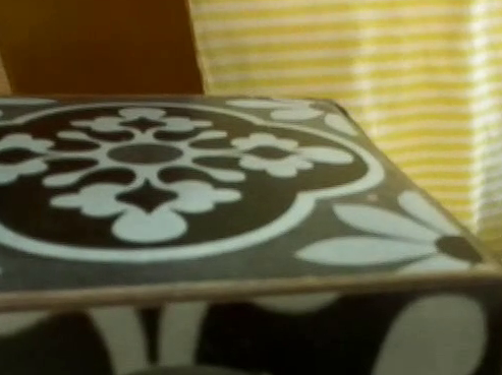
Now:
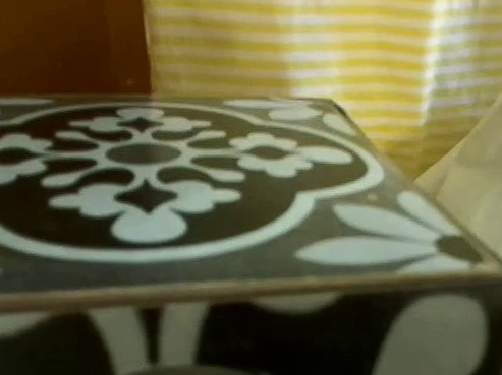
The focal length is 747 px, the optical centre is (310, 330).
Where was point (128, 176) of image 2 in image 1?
on the gripper
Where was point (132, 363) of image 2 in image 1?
moved
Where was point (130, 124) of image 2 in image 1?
on the gripper
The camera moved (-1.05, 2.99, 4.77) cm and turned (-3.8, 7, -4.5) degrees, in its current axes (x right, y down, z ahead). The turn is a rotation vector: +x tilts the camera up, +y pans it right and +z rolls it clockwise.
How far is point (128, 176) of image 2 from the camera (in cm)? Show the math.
In image 1: it moves with the camera, so can't triangulate
Depth ≈ 15.8 cm
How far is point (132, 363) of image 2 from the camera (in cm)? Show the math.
In image 1: it moved, so can't triangulate
Depth ≈ 11.6 cm
